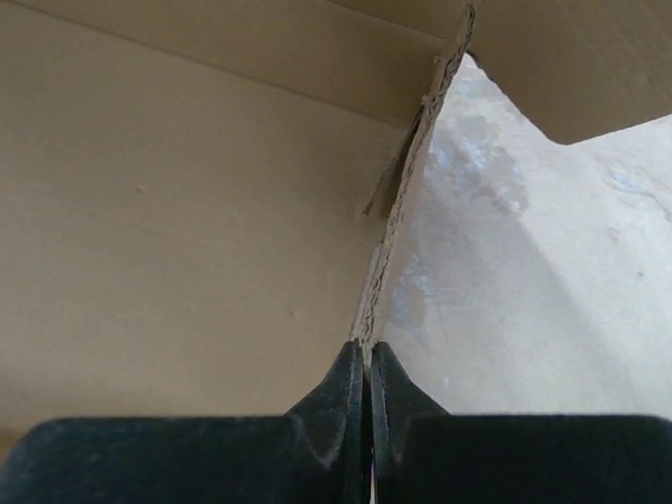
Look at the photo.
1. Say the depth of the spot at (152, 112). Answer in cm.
roughly 23.9 cm
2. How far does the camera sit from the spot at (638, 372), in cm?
roughly 27.3 cm
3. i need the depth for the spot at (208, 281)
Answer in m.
roughly 0.236 m
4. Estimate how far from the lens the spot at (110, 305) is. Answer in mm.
roughly 233 mm
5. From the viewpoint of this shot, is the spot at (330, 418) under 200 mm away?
yes
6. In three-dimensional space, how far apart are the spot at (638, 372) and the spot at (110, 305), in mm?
roughly 272 mm
